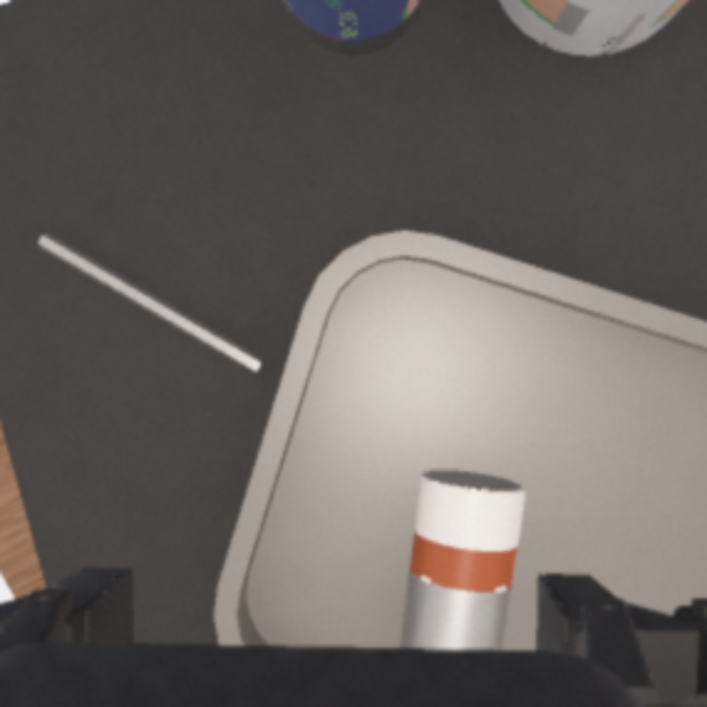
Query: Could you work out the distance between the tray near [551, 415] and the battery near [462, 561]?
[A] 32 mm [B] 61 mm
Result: B
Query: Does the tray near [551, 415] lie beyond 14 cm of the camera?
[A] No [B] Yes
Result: B
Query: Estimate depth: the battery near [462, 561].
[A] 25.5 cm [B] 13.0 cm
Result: A
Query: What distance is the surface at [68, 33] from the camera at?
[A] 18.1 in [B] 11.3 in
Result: B
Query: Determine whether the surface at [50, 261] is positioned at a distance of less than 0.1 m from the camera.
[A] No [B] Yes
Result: A
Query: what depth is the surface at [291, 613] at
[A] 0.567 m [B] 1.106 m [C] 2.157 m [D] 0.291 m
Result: D
